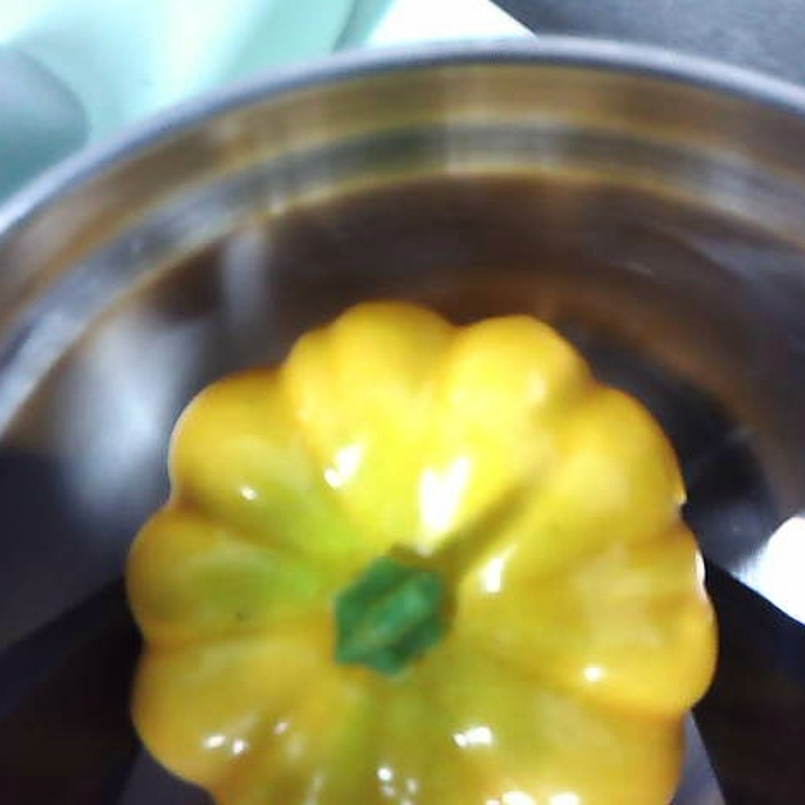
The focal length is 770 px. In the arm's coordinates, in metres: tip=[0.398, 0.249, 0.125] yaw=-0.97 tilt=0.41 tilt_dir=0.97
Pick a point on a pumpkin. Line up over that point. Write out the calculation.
Pumpkin: pixel (422, 583)
Spot straight below the gripper: (423, 577)
Offset right in the image ≈ 0.005 m
Offset up in the image ≈ 0.010 m
Image right, in the arm's axes = (cos(yaw), sin(yaw)) = (cos(-0.97), sin(-0.97)) = (0.565, -0.825)
Image up, in the arm's axes = (-sin(yaw), cos(yaw)) = (0.825, 0.565)
Move = offset right × image right + offset up × image up = 0.005 × (0.565, -0.825) + 0.010 × (0.825, 0.565) = (0.011, 0.002) m
Goal = tip + move = (0.398, 0.249) + (0.011, 0.002) = (0.409, 0.251) m
Distance to move = √(0.011² + 0.002²) = 0.011 m
Lined up already (within 0.02 m)? 0.011 < 0.02, so yes
